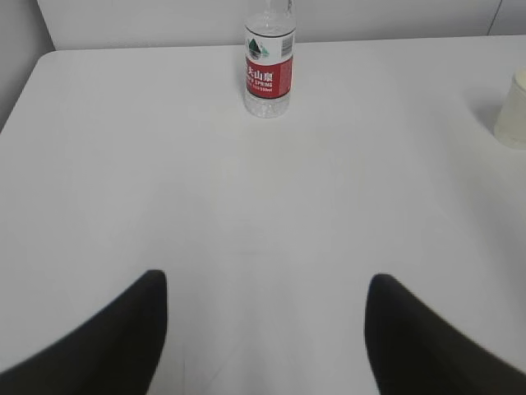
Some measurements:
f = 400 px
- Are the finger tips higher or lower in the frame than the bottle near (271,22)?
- Lower
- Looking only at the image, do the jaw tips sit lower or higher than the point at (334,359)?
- Higher
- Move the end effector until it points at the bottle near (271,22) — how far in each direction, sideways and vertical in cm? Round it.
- Right: 0 centimeters, up: 8 centimeters
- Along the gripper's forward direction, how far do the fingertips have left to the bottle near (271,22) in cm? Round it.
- About 40 centimeters
